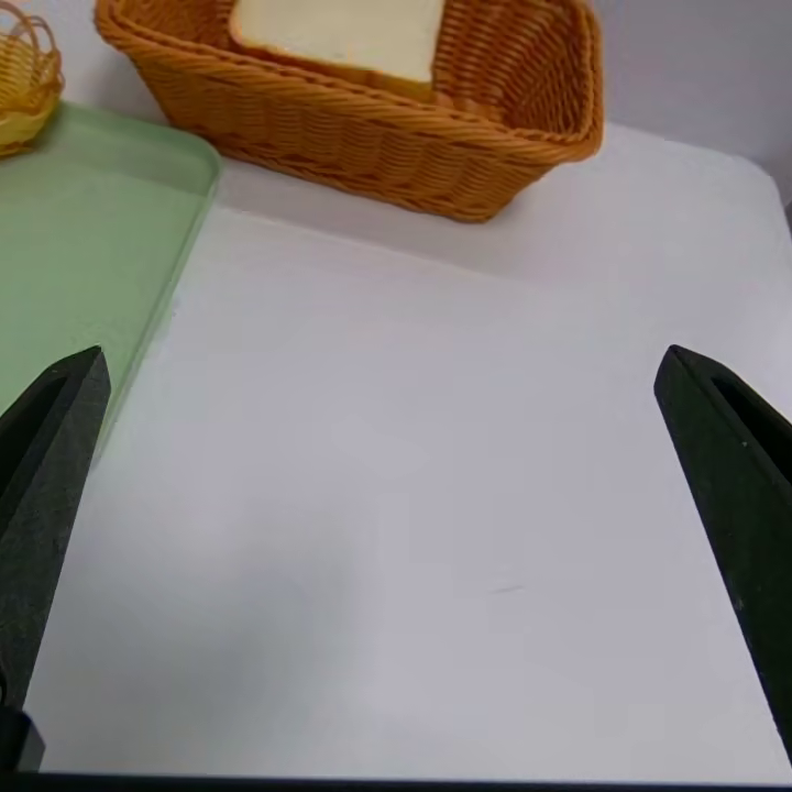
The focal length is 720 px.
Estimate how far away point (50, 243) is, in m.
0.40
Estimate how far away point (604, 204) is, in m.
0.50
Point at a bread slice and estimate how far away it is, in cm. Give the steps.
Position in the image: (359, 40)
Edges: (245, 50), (435, 50)
Size in the image = 435 - 245 = 190 px
Real size ≈ 11.8 cm
Depth = focal length * real size / size in the image = 720 * 11.8 / 190 = 44.7 cm
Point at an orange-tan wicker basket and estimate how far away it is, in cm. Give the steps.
Position in the image: (441, 157)
Edges: (163, 111), (603, 111)
Size in the image = 603 - 163 = 440 px
Real size ≈ 26.0 cm
Depth = focal length * real size / size in the image = 720 * 26.0 / 440 = 42.5 cm
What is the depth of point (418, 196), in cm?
44.8
